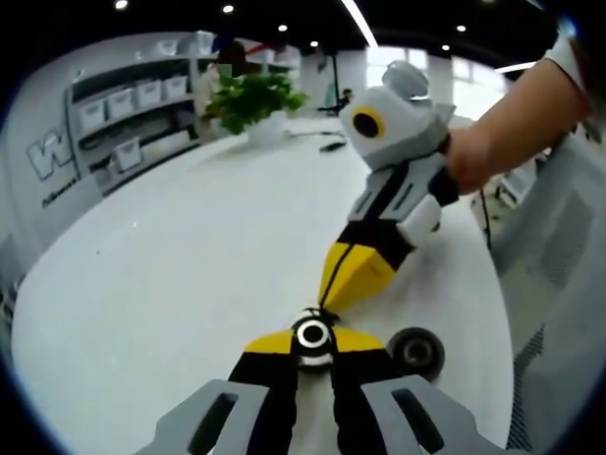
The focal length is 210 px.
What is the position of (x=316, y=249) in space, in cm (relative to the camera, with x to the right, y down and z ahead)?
(1.4, 2.2, 21.6)

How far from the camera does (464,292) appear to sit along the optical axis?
142 mm

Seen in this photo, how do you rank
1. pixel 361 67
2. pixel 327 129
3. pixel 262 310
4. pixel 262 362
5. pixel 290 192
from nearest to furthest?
1. pixel 262 362
2. pixel 262 310
3. pixel 290 192
4. pixel 327 129
5. pixel 361 67

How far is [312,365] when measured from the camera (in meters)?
0.10

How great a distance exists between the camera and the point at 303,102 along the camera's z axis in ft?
2.02

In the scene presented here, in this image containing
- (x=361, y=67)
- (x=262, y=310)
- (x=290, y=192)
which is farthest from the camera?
(x=361, y=67)

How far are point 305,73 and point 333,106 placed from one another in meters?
3.10

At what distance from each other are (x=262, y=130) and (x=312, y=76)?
14.465 feet

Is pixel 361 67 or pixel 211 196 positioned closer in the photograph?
pixel 211 196

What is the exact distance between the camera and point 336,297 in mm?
120

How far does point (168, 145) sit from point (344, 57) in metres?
4.15

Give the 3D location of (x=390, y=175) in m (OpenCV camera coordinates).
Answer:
(0.074, -0.045, 0.164)

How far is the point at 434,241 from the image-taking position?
0.672 ft

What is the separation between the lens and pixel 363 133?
15.1cm

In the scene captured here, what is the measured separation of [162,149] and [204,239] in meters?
2.31

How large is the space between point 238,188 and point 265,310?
0.939 ft

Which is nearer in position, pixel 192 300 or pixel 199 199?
pixel 192 300

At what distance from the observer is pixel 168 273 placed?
0.660 feet

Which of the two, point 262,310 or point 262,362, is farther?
point 262,310

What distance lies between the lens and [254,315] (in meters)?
0.15

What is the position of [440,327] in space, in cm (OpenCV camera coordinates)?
(10.6, 7.6, 12.1)

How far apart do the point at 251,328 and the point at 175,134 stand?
257.2 cm

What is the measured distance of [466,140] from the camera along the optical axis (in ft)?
0.44
